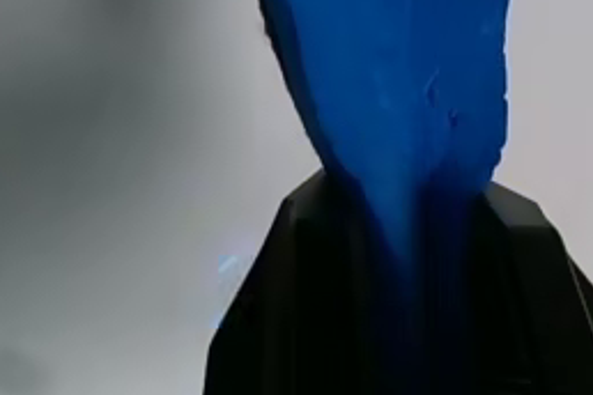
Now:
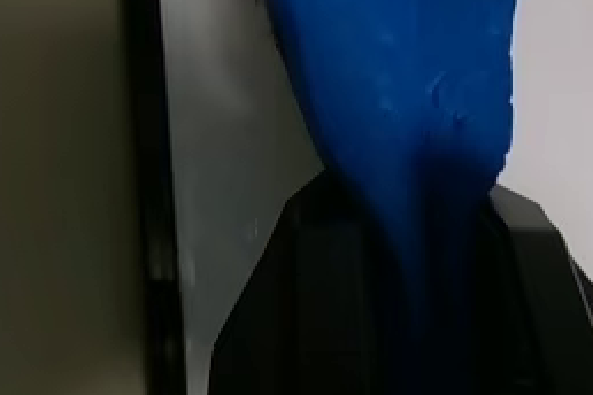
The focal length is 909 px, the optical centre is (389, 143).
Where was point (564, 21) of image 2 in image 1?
[182, 286]
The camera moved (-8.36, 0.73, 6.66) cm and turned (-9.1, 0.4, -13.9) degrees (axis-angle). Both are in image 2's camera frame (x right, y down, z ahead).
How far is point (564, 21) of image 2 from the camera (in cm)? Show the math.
Same point in image 1: (182, 286)
Lens distortion: small
With the camera's turn undone = (182, 286) rotated by (9.1, -0.4, 13.9) degrees = (166, 88)
Disparity in x = 166 − 564 = -398 px
Pixels from centre = 166 − 389 = -223 px
Depth = (focal length × move right − pixels from centre × move ahead) / disparity = (909 × (-8.36) − (-223) × 6.66) / (-398) = (-7599.24 − (-1485.18)) / (-398) = -6114.06 / (-398) = 15.4 cm
